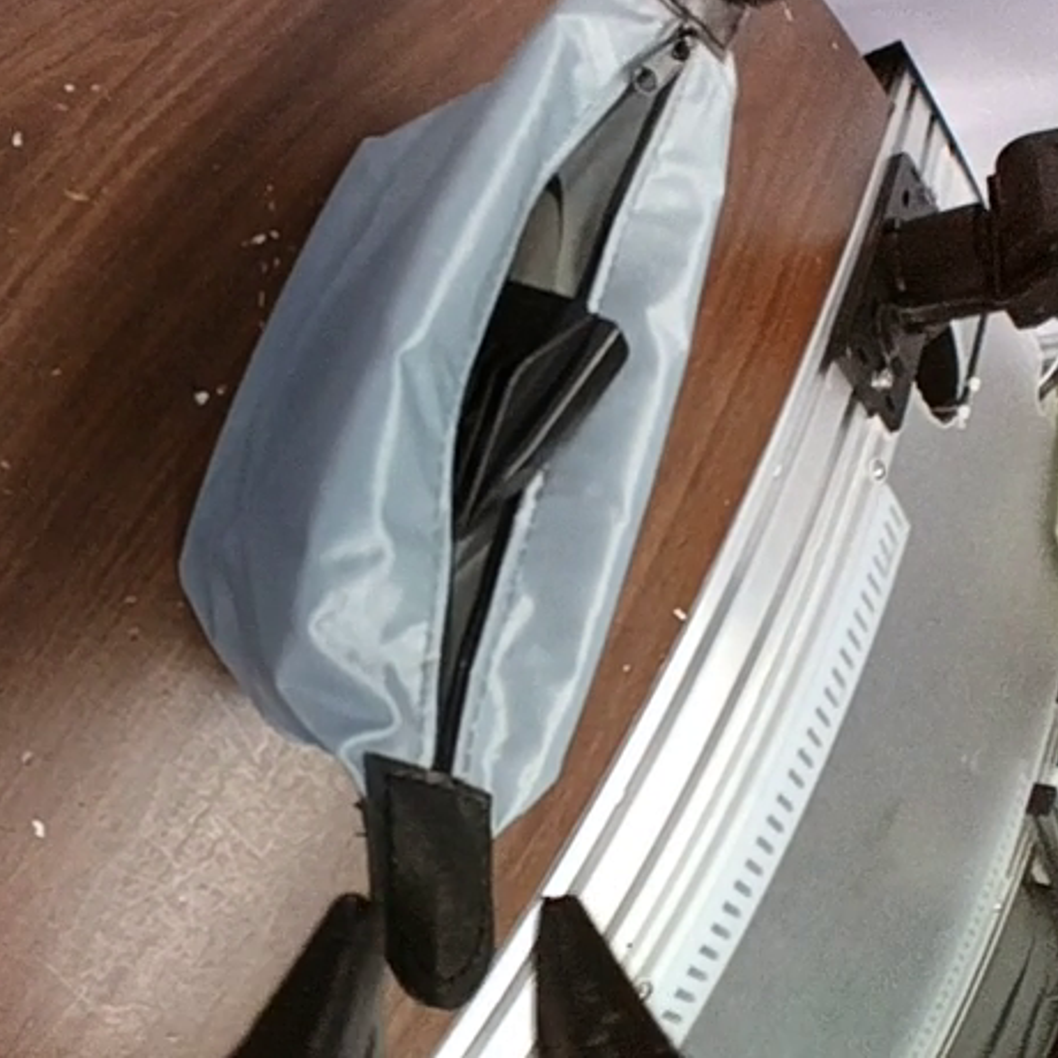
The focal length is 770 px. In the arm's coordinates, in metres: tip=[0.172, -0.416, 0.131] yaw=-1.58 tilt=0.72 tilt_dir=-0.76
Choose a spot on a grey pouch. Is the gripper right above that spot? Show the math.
Grey pouch: pixel (412, 534)
Going straight down, the gripper lands at: (412, 897)
Error right in the image ~ 0.007 m
Error up in the image ~ 0.054 m
Image right, in the arm's axes = (cos(yaw), sin(yaw)) = (cos(-1.58), sin(-1.58)) = (-0.009, -1.000)
Image up, in the arm's axes = (-sin(yaw), cos(yaw)) = (1.000, -0.009)
Move = error right * image right + error up * image up = 0.007 * (-0.009, -1.000) + 0.054 * (1.000, -0.009) = (0.054, -0.007) m
Goal = tip + move = (0.172, -0.416) + (0.054, -0.007) = (0.226, -0.423) m
Distance to move = sqrt(0.054**2 + (-0.007)**2) = 0.054 m
Lined up (within 0.02 m)? 0.054 >= 0.02, so no
